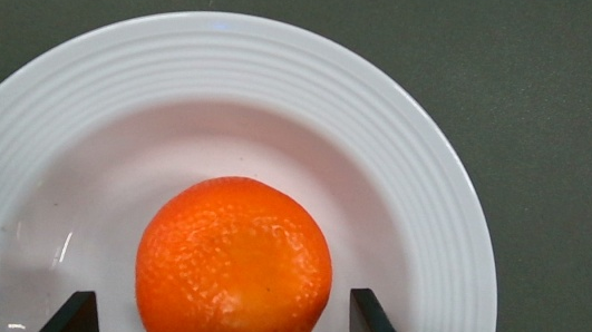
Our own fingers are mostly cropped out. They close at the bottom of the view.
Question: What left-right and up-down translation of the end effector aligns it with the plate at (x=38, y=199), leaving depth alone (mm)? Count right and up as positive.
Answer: -72, 45

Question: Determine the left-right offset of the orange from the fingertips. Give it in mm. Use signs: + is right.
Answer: 5

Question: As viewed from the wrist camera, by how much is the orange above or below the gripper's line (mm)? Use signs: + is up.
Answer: 34

